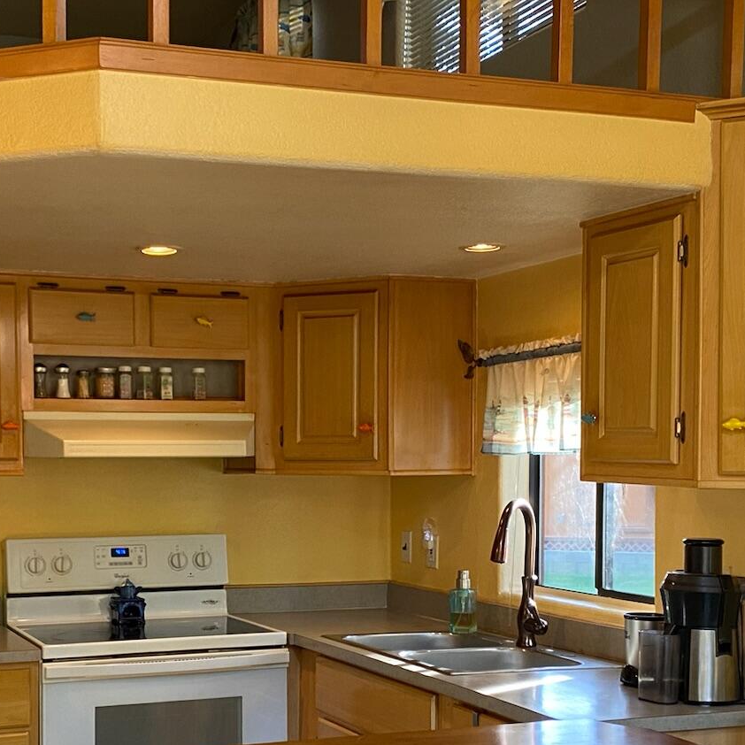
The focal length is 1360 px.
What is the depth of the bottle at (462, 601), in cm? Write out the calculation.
Endpoints: (463, 569), (462, 634)
Real size ≈ 20.8 cm
Apparent size = √((463 - 462)² + (634 - 569)²) = 65 px
Distance = focal length · real size / apparent size = 1360 · 20.8 / 65 = 435.2 cm
